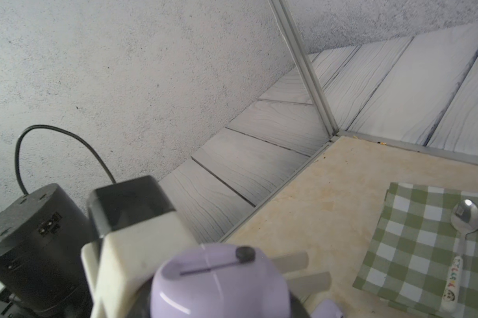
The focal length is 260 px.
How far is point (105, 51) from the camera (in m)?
0.60
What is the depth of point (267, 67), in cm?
75.5
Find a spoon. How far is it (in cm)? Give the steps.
Location: (466, 221)
Edge pixels: (456, 307), (468, 199)
Span in the image = sqrt((468 - 456)**2 + (307 - 199)**2) = 109 px
Physical span ~ 15.9 cm
Distance = focal length * physical span / span in the image = 260 * 15.9 / 109 = 37.9 cm
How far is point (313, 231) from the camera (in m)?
0.58
